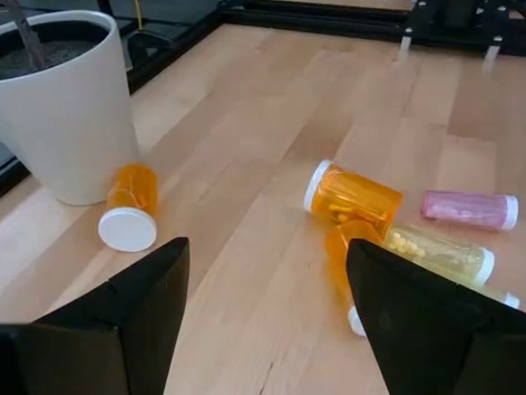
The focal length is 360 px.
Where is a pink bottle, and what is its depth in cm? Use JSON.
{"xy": [488, 211], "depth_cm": 27.6}
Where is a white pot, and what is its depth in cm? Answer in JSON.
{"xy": [55, 112], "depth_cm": 26.5}
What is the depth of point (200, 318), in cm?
25.7
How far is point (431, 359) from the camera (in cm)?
6.5
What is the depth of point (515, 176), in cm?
32.5
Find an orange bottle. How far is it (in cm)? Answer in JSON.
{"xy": [126, 225], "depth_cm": 28.4}
